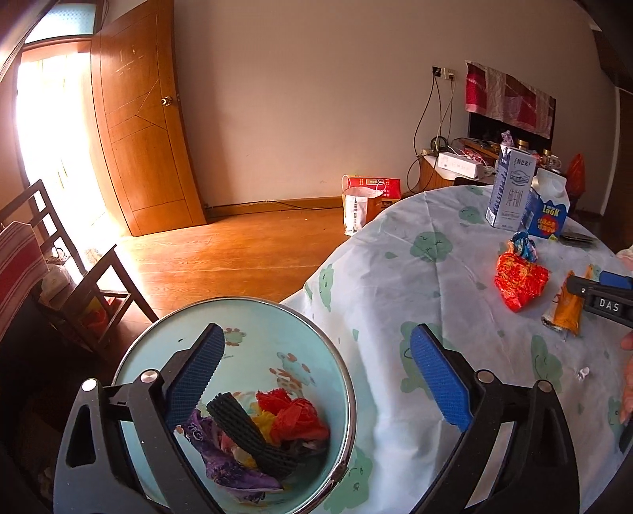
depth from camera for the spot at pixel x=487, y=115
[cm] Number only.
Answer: 112.1
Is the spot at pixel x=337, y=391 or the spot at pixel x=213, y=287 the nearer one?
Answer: spot at pixel x=337, y=391
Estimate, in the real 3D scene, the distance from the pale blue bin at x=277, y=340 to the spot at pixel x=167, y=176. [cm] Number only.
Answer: 174.7
